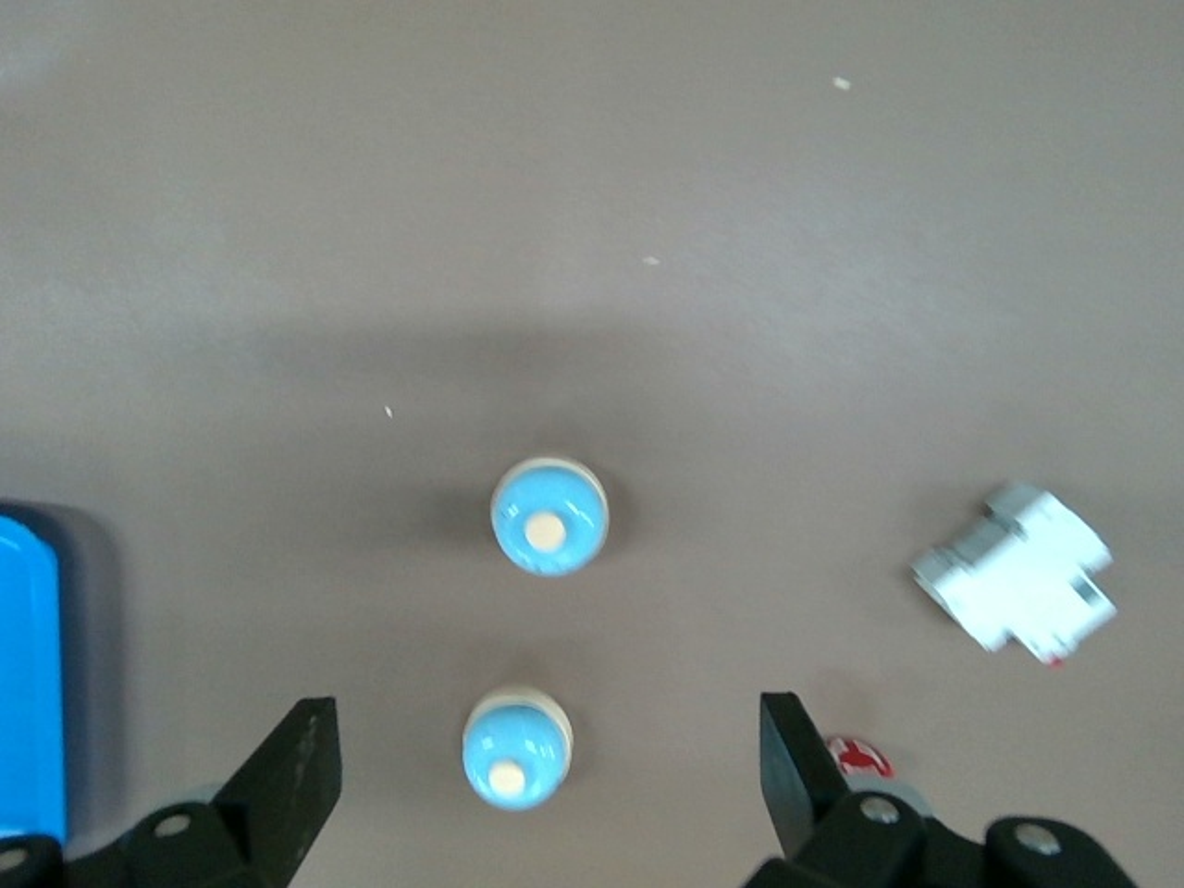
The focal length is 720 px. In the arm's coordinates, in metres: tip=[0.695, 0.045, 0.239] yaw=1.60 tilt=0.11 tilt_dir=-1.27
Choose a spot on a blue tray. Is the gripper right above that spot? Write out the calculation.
Blue tray: pixel (30, 609)
Going straight down, the gripper lands at: (617, 492)
Error right in the image ≈ -0.364 m
Error up in the image ≈ -0.075 m
Image right, in the arm's axes = (cos(yaw), sin(yaw)) = (cos(1.60), sin(1.60)) = (-0.029, 1.000)
Image up, in the arm's axes = (-sin(yaw), cos(yaw)) = (-1.000, -0.029)
Move = error right · image right + error up · image up = -0.364 · (-0.029, 1.000) + (-0.075) · (-1.000, -0.029) = (0.086, -0.362) m
Goal = tip + move = (0.695, 0.045) + (0.086, -0.362) = (0.781, -0.317) m
Length of the move = √(0.086² + (-0.362)²) = 0.372 m
Lined up (within 0.02 m)? 0.372 ≥ 0.02, so no
